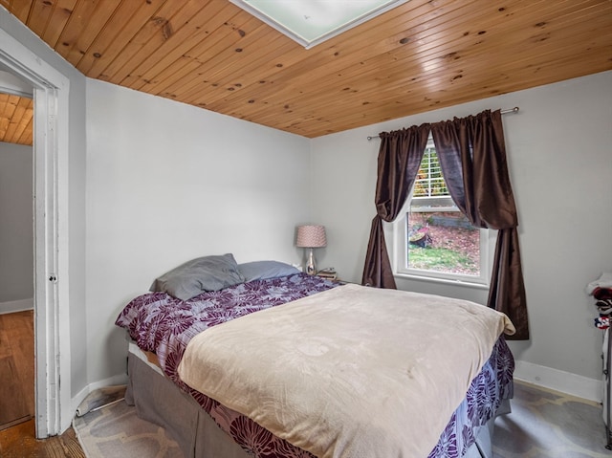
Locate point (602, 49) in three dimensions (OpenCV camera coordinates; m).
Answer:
(1.82, -1.10, 1.83)

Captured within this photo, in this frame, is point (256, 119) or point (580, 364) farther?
point (256, 119)

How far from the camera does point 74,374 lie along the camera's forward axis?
6.70 ft

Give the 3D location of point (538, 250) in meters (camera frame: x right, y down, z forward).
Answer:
(1.89, 0.17, 2.42)

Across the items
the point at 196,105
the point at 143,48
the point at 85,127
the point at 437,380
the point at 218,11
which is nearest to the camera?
the point at 437,380

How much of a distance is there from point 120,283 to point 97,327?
349 mm

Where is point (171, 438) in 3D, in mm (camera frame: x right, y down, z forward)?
(-803, 1251, 1779)

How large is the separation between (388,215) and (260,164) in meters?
1.52

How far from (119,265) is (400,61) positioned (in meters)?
2.54

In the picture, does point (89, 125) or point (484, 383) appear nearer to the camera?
point (484, 383)

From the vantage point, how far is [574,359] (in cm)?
228

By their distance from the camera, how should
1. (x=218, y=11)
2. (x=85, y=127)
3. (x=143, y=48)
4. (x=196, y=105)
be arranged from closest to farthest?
(x=218, y=11), (x=143, y=48), (x=85, y=127), (x=196, y=105)

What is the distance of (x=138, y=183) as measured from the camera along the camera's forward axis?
245 cm

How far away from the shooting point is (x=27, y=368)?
8.53 feet

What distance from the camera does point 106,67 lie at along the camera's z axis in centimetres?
203

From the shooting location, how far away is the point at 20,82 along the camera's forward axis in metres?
2.05

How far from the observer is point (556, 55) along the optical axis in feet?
6.23

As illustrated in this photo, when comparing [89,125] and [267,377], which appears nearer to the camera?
[267,377]

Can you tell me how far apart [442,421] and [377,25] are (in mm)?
1823

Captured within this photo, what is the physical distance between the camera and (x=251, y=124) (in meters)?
3.27

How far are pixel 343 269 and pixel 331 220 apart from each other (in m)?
0.63

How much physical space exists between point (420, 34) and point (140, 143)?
2.19 m

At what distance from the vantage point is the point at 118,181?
7.68 feet
